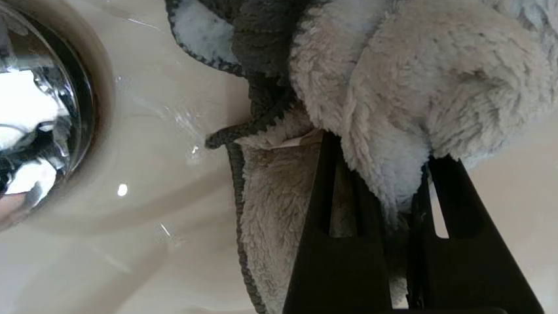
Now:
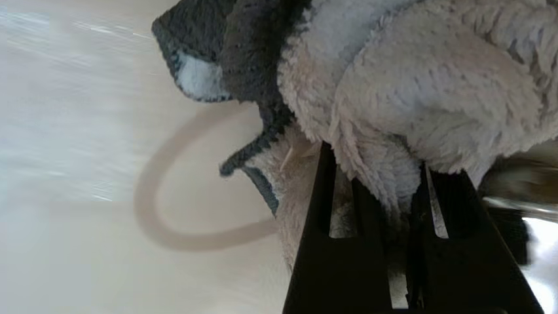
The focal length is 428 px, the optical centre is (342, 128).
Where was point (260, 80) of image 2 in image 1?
moved
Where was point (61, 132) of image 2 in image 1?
out of view
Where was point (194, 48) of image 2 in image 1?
moved
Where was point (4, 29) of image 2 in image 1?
out of view
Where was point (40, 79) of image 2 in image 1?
out of view
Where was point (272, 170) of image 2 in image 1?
moved
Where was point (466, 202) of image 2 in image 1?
on the gripper
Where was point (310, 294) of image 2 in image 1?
on the gripper
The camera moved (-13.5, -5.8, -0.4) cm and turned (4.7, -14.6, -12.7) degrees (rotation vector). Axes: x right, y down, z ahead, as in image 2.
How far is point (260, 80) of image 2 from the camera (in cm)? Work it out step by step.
In image 1: it moved, so can't triangulate
Estimated depth ≈ 11.2 cm
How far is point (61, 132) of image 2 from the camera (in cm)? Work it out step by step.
In image 1: out of view, so can't triangulate
Estimated depth ≈ 14.8 cm
